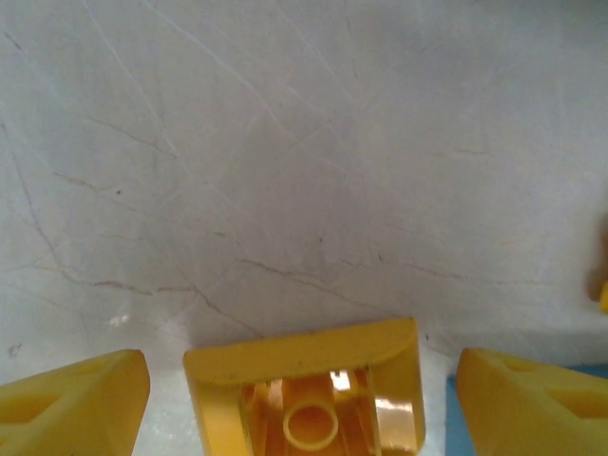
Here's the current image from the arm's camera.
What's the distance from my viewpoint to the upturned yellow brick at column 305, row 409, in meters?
0.091
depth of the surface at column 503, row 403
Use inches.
2.9
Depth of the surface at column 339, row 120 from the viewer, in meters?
0.097
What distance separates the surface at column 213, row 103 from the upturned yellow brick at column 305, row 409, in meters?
0.080
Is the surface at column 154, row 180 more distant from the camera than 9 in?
no
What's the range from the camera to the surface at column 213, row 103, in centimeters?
9.5
